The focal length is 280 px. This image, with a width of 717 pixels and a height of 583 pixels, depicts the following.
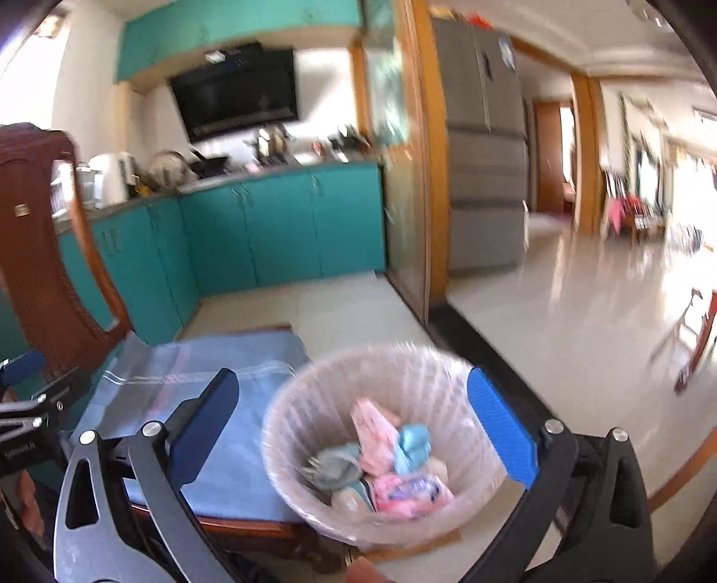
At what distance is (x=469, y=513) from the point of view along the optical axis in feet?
0.567

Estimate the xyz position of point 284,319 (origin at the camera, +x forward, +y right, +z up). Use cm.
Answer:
(147.1, -38.4, -15.7)

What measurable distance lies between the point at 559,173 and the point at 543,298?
385.6 cm

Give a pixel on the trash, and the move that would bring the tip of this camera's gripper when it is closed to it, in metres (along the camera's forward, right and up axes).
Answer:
[395,467], offset (0.176, 0.052, -0.193)

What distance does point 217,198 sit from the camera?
57.40 inches

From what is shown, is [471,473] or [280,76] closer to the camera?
[471,473]

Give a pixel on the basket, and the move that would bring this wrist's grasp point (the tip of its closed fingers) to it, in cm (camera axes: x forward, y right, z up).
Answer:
(313, 404), offset (22.4, -5.8, -11.8)

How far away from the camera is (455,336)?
3.922 ft

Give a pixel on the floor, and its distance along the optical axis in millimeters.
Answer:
(560,337), 1100 millimeters

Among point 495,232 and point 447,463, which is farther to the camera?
point 495,232

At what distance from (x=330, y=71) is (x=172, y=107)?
1331 millimetres

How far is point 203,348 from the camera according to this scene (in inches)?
19.58

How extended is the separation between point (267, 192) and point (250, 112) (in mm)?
762

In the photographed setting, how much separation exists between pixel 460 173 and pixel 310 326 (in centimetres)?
126.2

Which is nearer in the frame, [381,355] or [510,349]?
[381,355]

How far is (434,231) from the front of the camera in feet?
4.300

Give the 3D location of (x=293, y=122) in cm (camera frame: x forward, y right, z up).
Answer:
(179.0, -47.0, 129.2)

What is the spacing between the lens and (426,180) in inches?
40.47

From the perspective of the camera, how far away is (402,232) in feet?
4.825

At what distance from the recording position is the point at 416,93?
2.940ft
